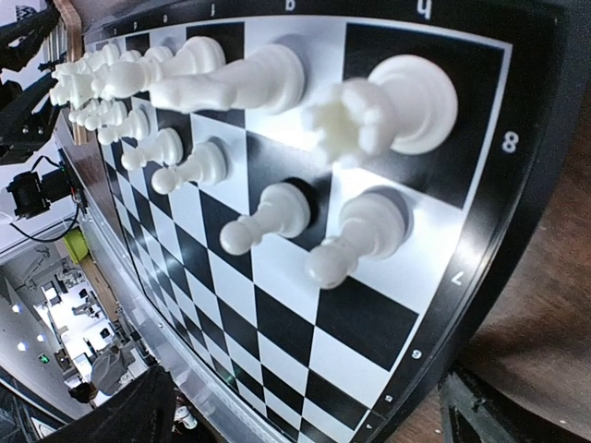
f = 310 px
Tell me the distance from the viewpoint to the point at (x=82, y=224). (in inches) 28.5
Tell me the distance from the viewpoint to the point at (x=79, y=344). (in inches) 125.4
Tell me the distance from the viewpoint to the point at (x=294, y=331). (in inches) 5.1
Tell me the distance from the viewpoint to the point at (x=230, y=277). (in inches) 5.9
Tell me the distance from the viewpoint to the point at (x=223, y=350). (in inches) 8.4
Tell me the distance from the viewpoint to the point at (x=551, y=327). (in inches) 2.5
